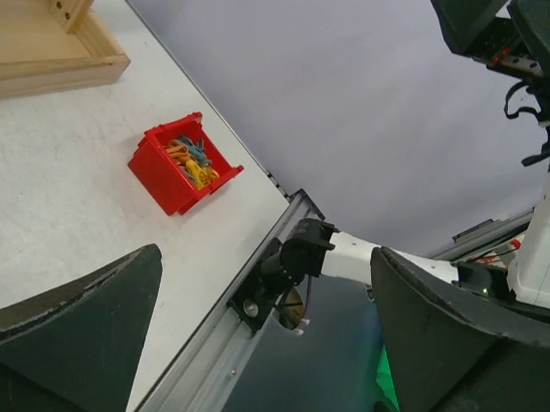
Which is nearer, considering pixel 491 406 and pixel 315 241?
pixel 491 406

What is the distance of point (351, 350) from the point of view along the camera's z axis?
76.6cm

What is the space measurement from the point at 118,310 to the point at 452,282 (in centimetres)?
53.0

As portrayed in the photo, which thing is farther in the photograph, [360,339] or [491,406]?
[360,339]

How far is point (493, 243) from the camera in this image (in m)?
0.77

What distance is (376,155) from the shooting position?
2.722 feet

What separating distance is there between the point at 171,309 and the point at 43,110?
31.9cm

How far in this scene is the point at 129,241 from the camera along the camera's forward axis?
52.8cm

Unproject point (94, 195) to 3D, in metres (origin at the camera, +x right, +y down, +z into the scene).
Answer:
(-0.239, -0.014, 0.524)

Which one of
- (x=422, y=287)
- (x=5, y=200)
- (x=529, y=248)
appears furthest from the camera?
(x=529, y=248)

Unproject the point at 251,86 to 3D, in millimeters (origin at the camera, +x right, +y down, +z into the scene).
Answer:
(-50, -258, 858)

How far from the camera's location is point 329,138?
0.85 m

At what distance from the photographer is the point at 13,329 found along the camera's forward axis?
0.07 m

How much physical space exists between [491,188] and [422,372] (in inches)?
31.35

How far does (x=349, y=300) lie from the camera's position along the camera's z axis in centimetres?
85.4

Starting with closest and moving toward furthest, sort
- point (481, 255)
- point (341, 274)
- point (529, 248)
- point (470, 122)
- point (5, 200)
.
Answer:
point (5, 200), point (529, 248), point (341, 274), point (470, 122), point (481, 255)

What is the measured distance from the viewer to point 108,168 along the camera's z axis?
1.850 feet

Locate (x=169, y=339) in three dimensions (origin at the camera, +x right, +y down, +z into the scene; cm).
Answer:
(-13.3, 16.8, 49.8)

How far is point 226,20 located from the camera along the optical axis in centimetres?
81.8

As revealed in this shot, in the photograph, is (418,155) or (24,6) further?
(418,155)

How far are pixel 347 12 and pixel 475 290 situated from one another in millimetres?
538

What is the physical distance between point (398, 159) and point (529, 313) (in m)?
0.41

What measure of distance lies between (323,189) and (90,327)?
826mm
